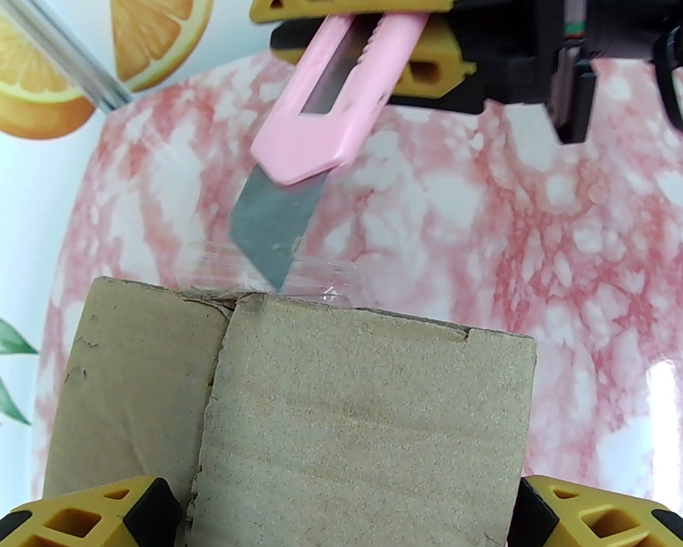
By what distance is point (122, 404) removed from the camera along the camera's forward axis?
99 mm

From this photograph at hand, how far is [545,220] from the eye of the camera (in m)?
0.261

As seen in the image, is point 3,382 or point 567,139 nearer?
point 567,139

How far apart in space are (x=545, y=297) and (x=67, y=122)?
1.828 feet

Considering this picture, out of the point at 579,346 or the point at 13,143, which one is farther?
the point at 13,143

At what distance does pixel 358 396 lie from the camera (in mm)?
83

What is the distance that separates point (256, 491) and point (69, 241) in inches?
17.20

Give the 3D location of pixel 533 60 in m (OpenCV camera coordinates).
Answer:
(0.051, -0.058, 0.095)

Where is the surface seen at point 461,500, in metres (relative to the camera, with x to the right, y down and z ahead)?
(0.023, 0.043, 0.072)

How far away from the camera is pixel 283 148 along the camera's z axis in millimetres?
87

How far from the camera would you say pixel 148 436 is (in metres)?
0.093

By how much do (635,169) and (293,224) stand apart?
0.959 ft

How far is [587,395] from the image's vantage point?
0.211 m

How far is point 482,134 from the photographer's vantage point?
30.0 centimetres

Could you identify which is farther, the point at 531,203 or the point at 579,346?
the point at 531,203

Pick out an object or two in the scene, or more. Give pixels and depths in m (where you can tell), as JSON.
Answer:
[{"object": "blade", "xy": [269, 233], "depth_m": 0.083}, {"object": "clear tape", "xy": [323, 287]}, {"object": "tabletop", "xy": [579, 252], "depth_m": 0.245}, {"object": "express box", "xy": [356, 442], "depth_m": 0.079}, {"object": "pink utility knife", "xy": [332, 104], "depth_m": 0.092}]

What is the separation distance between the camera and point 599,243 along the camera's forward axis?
243 mm

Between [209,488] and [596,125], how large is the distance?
1.123ft
